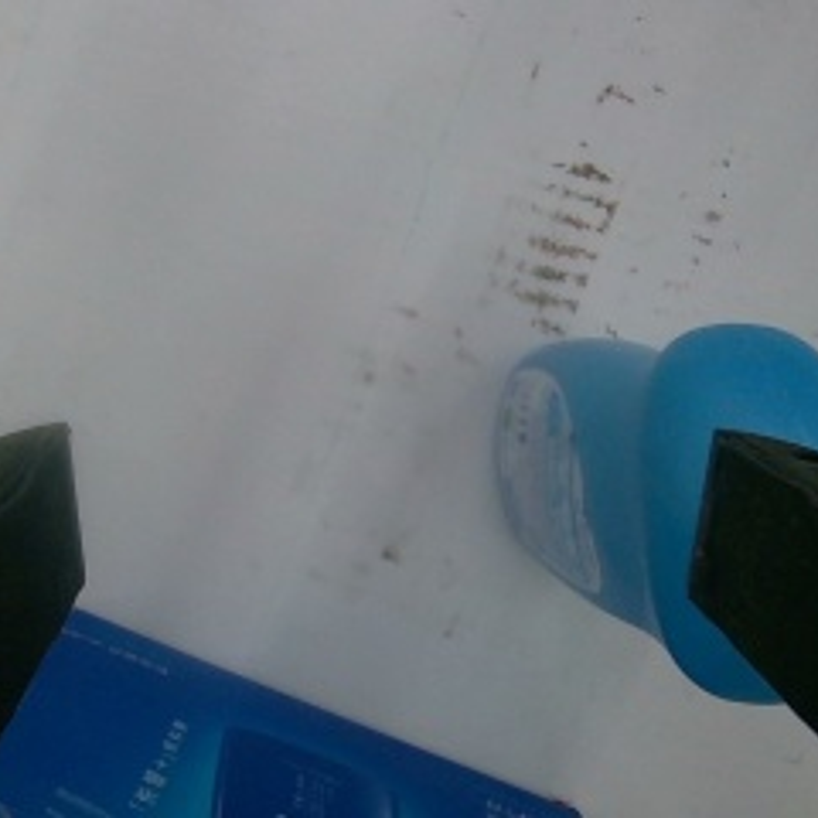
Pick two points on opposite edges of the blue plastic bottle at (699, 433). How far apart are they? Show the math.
Physical size ≈ 7.8 cm
Edges: (605, 608), (756, 329)
Apparent size = √((756 − 605)² + (608 − 329)²) = 317 px
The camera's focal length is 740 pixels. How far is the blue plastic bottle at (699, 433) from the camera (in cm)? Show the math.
Depth = focal length × physical size / apparent size = 740 × 7.8 / 317 = 18.2 cm
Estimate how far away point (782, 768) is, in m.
0.318
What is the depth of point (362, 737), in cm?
31.1
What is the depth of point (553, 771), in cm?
32.0
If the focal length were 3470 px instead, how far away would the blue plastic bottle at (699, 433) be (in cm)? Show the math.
Depth = focal length × physical size / apparent size = 3470 × 7.8 / 317 = 85.4 cm
